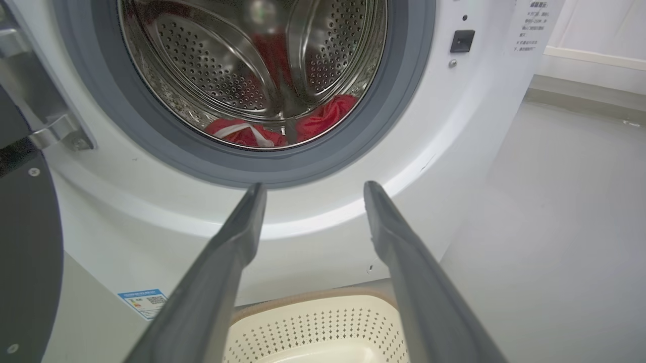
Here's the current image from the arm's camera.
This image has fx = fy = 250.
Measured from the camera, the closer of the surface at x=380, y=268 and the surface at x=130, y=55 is the surface at x=130, y=55.
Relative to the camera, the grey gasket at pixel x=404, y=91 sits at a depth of 28 centimeters.
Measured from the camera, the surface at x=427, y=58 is 27 centimeters away.
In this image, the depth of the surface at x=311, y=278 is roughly 47 centimeters.
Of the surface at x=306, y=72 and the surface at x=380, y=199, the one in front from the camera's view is the surface at x=380, y=199.
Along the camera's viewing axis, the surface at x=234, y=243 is 8 centimeters out.
